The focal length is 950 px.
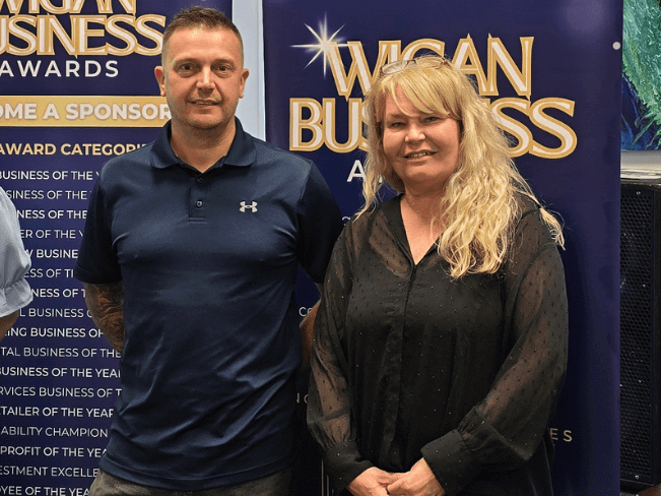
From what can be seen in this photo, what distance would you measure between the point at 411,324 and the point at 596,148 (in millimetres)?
693

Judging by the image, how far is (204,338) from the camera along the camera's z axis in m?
1.94

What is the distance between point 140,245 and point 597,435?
109 cm

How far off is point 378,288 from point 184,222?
45 cm

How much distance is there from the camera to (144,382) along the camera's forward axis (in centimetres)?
199

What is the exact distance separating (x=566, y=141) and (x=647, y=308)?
0.41 meters

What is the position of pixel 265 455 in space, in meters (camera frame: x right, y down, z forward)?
(-0.14, 0.43, 1.99)

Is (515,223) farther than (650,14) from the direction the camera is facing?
No

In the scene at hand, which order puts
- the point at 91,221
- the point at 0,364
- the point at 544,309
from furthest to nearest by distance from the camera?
1. the point at 0,364
2. the point at 91,221
3. the point at 544,309

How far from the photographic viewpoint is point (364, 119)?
2206 mm

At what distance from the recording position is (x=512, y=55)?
2232 mm

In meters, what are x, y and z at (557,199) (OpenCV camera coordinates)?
(0.51, -0.11, 2.21)

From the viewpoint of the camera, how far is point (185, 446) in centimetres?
195

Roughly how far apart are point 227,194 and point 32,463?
1186mm

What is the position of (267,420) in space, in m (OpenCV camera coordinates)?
(-0.13, 0.36, 1.99)

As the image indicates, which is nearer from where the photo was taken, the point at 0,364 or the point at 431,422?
the point at 431,422

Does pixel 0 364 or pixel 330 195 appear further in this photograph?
pixel 0 364

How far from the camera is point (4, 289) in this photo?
2100 mm

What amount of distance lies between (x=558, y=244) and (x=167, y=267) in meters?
0.83

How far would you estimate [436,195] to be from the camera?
6.21ft

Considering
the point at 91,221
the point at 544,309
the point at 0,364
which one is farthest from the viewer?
the point at 0,364

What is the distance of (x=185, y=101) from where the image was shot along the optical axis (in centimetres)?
199

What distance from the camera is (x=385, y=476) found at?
1787 mm
